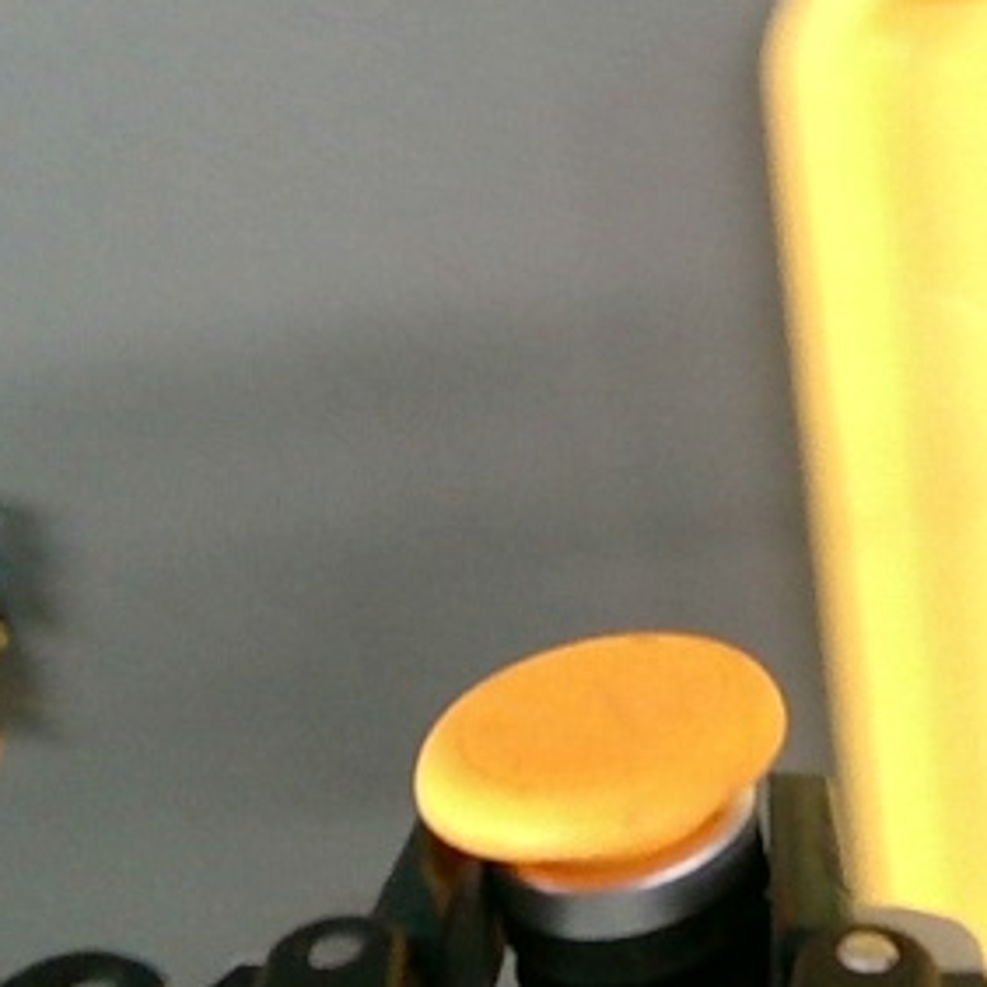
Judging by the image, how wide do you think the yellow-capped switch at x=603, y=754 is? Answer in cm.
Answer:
around 4.0cm
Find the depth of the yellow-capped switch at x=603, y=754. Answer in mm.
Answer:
around 141mm
